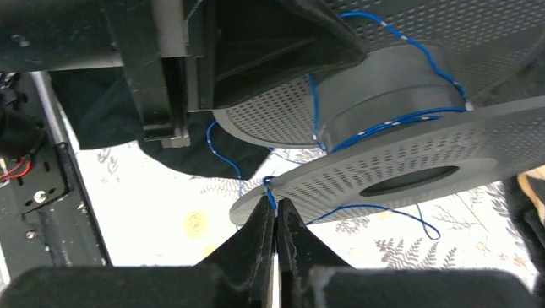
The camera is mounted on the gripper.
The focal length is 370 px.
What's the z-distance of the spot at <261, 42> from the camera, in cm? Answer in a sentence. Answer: The spot at <261, 42> sits 13.9 centimetres from the camera.
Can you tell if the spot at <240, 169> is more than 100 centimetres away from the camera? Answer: nope
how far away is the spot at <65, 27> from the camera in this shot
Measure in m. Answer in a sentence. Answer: The camera sees the spot at <65, 27> at a depth of 0.095 metres.
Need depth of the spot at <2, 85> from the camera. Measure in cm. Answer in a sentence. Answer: From where the picture was taken, the spot at <2, 85> is about 52.3 centimetres away.
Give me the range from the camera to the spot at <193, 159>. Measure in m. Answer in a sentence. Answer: Along the camera's viewing axis, the spot at <193, 159> is 0.434 metres out.
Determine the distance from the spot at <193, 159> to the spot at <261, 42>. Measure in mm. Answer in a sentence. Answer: The real-world distance between the spot at <193, 159> and the spot at <261, 42> is approximately 312 millimetres.
